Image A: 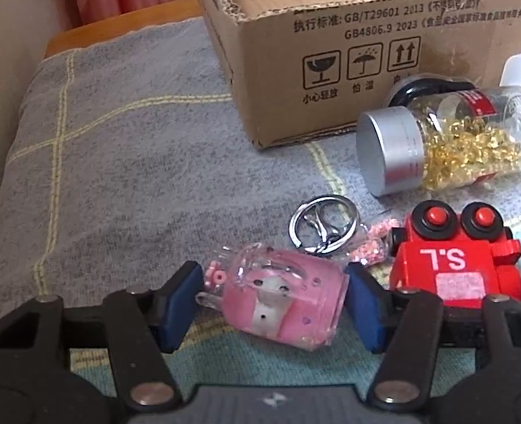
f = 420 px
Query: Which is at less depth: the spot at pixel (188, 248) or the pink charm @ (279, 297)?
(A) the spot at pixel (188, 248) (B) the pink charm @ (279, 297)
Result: (B)
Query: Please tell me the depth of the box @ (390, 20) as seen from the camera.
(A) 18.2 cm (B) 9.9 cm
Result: (A)
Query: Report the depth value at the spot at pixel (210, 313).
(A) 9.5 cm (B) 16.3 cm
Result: (B)
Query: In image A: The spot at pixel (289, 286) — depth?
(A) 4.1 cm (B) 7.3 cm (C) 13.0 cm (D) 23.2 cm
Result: (C)
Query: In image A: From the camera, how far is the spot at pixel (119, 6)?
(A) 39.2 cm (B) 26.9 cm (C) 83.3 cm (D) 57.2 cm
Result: (D)
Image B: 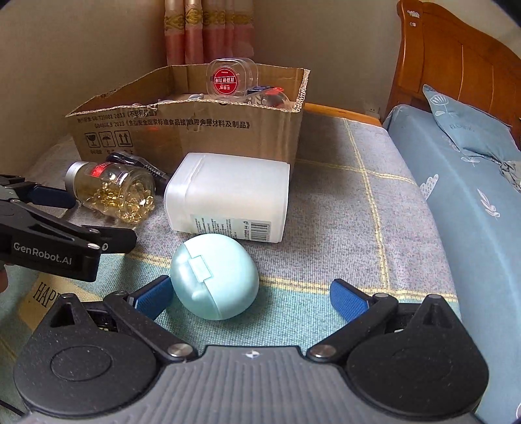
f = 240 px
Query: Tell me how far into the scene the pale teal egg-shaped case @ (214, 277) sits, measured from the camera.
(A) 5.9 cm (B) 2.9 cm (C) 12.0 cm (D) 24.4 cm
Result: (C)
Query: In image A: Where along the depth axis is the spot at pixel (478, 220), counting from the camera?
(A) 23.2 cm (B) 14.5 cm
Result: (B)
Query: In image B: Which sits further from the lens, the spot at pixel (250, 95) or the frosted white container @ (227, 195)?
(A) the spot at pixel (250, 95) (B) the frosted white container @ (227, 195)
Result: (A)
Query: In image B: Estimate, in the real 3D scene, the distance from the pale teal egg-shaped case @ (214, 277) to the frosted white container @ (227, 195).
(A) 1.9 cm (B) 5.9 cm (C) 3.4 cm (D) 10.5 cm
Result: (B)
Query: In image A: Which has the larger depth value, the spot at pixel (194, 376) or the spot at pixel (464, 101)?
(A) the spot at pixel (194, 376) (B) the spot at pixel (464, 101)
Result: (B)
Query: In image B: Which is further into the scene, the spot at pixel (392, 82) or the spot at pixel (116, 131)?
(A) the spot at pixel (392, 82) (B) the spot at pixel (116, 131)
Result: (A)
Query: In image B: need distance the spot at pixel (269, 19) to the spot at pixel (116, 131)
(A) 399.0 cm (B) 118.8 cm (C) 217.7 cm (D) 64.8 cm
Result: (B)
